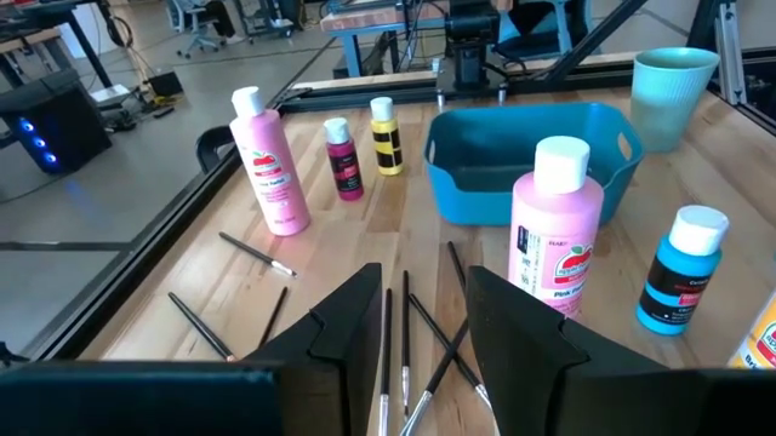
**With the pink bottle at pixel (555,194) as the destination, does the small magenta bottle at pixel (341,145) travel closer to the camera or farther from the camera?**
Closer

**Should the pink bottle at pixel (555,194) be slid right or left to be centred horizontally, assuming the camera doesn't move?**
Left

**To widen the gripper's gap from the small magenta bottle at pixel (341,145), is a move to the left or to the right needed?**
Right

